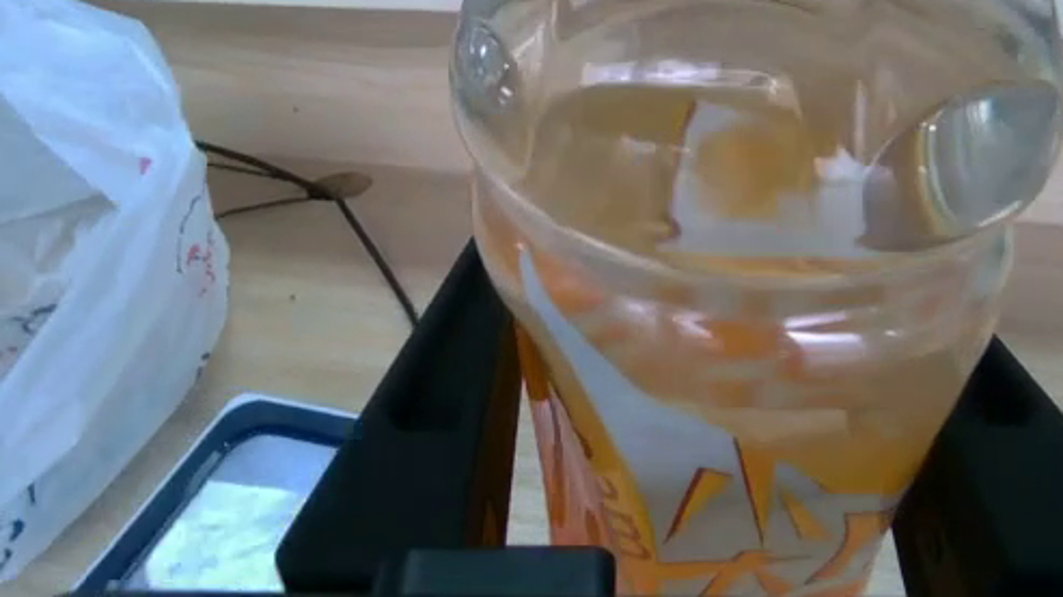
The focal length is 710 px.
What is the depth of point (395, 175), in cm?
57.2
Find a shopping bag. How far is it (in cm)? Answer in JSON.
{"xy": [46, 223], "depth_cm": 48.2}
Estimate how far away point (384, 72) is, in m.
0.54
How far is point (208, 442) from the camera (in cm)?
25.5
